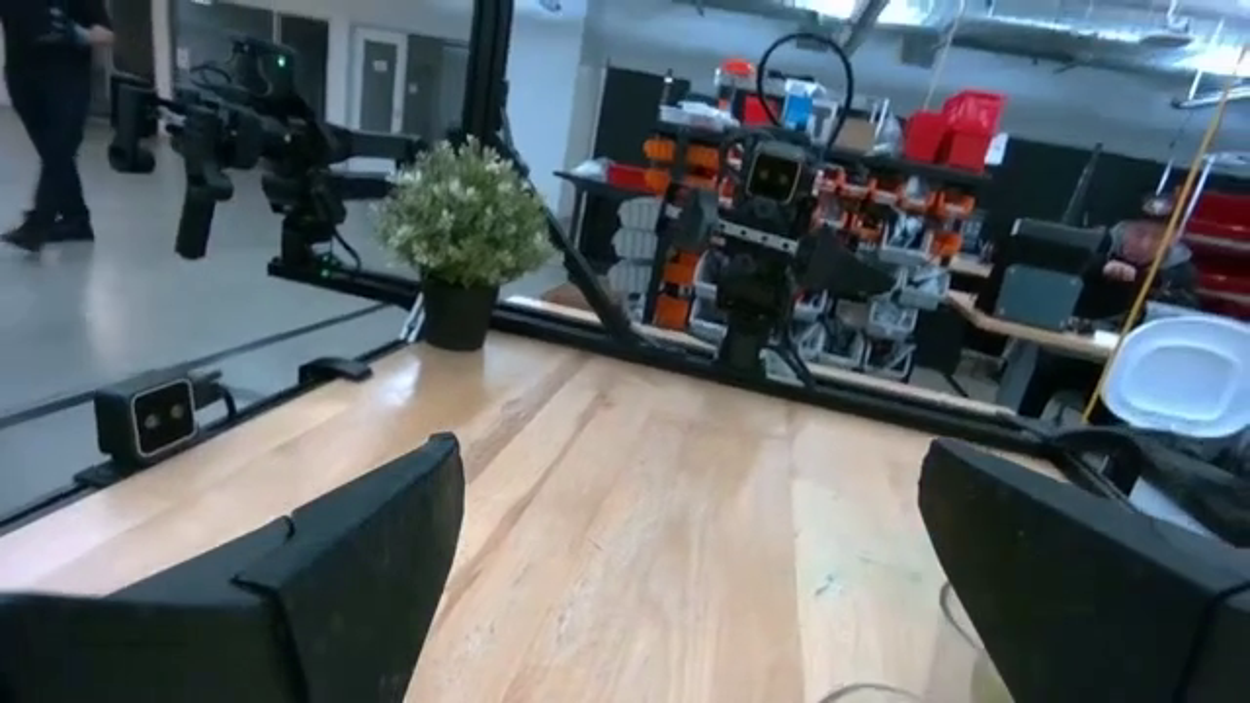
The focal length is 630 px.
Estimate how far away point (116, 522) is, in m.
0.35
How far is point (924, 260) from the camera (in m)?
2.08
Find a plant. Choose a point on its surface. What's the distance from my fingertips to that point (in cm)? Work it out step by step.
Where the fingertips would meet: pixel (689, 459), depth ~ 10.9 cm
Plant: pixel (461, 213), depth ~ 61.7 cm
Ahead = object depth - fingertip depth = 61.7 - 10.9 = 50.8 cm
Right of the fingertips ~ -17.4 cm
Down from the fingertips ~ -15.5 cm
Total distance = sqrt(ahead**2 + right**2 + down**2) = sqrt(50.8**2 + (-17.4)**2 + (-15.5)**2) = 55.9 cm
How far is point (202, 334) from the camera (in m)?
2.83
